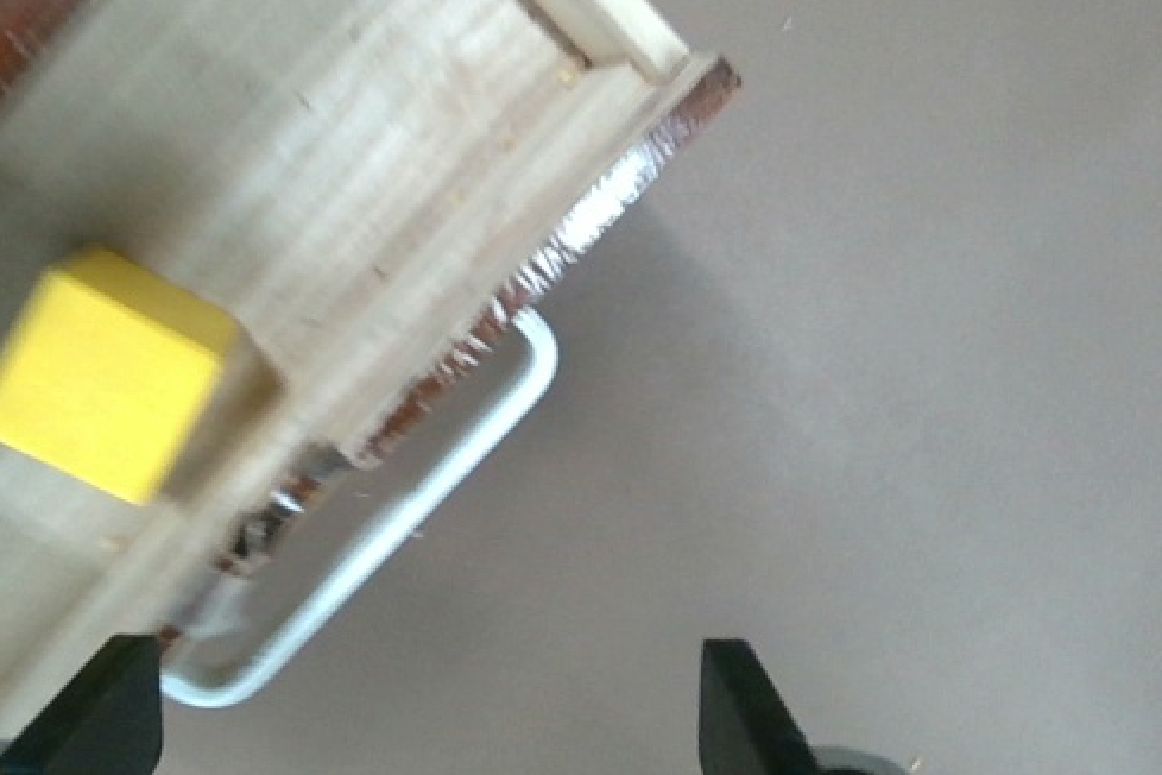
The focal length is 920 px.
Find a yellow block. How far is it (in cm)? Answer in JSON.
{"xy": [96, 388], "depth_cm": 24.6}
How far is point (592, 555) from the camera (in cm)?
46.0
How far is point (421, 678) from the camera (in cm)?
46.1
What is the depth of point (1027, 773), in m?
0.525
